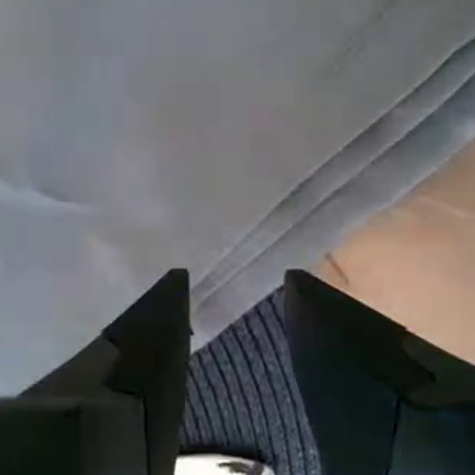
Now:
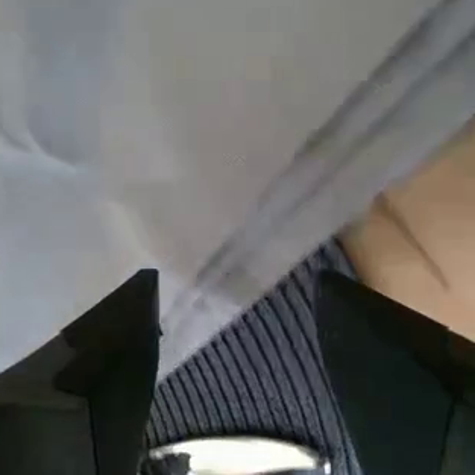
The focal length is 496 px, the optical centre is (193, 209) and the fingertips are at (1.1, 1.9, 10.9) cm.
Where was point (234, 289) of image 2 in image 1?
[207, 319]
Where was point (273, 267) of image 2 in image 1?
[243, 301]
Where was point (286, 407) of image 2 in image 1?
[239, 426]
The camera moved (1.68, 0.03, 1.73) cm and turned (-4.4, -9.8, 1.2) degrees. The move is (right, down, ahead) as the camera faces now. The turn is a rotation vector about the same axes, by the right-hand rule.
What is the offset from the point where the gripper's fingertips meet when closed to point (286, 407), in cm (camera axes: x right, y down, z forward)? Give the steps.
Match in image 1: (239, 426)
Lens distortion: small
With the camera's turn undone = (239, 426) rotated by (4.4, 9.8, -1.2) degrees = (328, 386)
Parallax in x = 328 - 286 = 42 px
Pixels from centre = 328 - 193 = 135 px
Depth = (focal length × move right - pixels from centre × move ahead) / parallax = (496 × 1.68 - 135 × 1.73) / 42 = (833.28 - 233.55) / 42 = 599.73 / 42 = 14.3 cm
Right of the camera = (x - centre x) × depth / focal length = (286 - 193) × 14.3 / 496 = 2.7 cm
Down from the camera = (y - centre y) × depth / focal length = (407 - 209) × 14.3 / 496 = 5.7 cm
From the fingertips = (right, down, depth) - fingertips = (2.7, 5.7, 14.3) - (1.1, 1.9, 10.9) = (1.6, 3.8, 3.4) cm
Between the fingers? no
